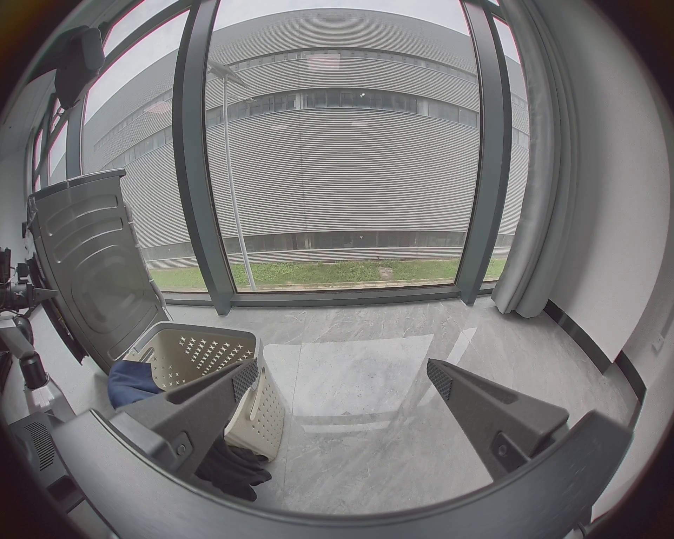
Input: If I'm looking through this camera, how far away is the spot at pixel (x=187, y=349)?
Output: Around 429 mm.
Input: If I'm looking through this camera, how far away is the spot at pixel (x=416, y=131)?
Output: Around 694 mm.
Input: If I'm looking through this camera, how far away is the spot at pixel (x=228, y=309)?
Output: Around 965 mm.
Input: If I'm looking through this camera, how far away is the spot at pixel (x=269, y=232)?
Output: Around 903 mm.
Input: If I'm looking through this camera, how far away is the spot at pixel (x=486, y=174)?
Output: Around 714 mm.
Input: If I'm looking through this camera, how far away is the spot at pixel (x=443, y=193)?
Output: Around 835 mm.
